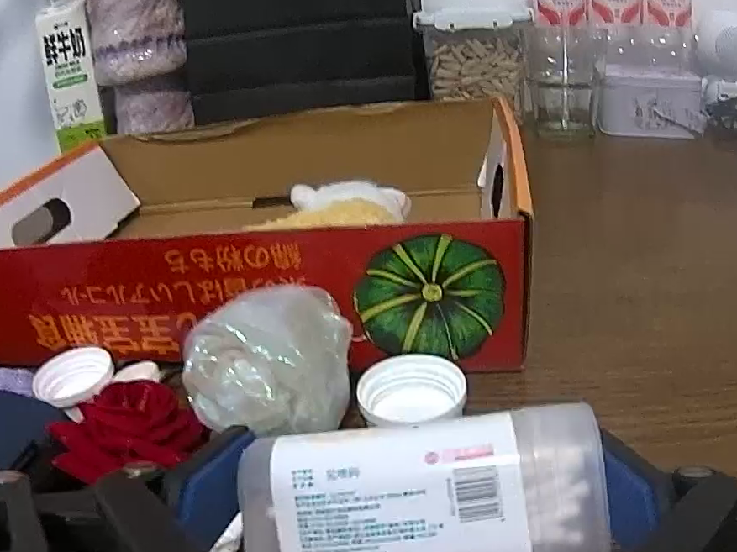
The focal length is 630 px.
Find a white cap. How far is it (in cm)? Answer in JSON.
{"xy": [411, 389], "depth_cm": 23.3}
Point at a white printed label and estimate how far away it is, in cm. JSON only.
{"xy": [365, 503], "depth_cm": 10.7}
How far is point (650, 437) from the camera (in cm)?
22.3
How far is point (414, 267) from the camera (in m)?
0.24
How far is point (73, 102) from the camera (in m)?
0.69
